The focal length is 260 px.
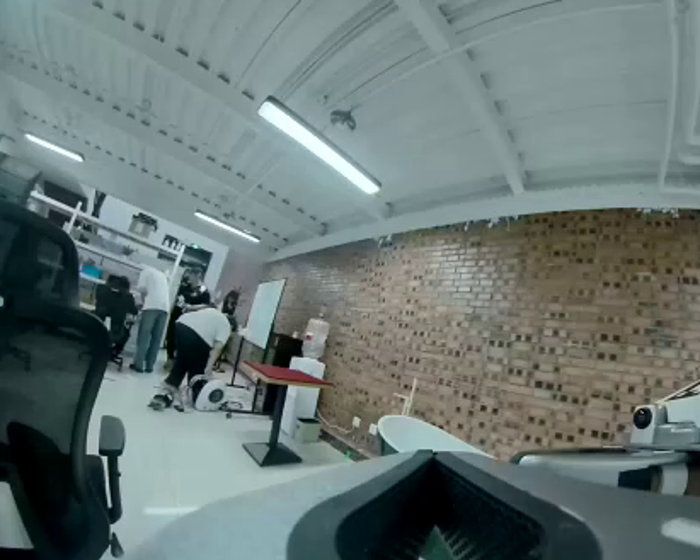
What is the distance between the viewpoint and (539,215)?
1672mm

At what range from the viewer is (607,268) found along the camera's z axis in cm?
114.0

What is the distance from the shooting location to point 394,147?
2327mm

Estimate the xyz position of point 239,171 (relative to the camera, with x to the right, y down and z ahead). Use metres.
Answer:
(-1.516, -1.465, 3.514)

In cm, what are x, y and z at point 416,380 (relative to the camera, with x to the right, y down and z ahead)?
(51.2, 81.0, 192.2)

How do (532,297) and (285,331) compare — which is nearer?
(532,297)

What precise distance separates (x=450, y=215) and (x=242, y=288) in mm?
4639

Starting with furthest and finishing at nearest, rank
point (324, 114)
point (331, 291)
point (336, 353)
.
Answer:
point (331, 291) → point (336, 353) → point (324, 114)

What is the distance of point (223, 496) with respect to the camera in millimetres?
1249

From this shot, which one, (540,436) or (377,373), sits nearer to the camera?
(540,436)

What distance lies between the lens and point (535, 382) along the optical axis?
1250 mm

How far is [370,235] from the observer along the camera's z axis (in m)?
3.272

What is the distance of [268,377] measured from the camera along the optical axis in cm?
181.1

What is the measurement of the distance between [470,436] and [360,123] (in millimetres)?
2696

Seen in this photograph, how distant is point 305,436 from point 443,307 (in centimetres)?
191.4

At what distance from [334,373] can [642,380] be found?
109.74 inches

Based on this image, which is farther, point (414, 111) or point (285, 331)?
point (285, 331)

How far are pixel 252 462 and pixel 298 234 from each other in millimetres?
4009

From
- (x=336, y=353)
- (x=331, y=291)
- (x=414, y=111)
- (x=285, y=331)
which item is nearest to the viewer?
(x=414, y=111)

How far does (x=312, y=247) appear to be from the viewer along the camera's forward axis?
4.431m

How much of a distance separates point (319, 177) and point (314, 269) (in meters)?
1.394

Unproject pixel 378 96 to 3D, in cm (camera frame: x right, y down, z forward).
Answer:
(14.4, -143.0, 186.6)

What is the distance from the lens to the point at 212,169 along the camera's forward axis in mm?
3415
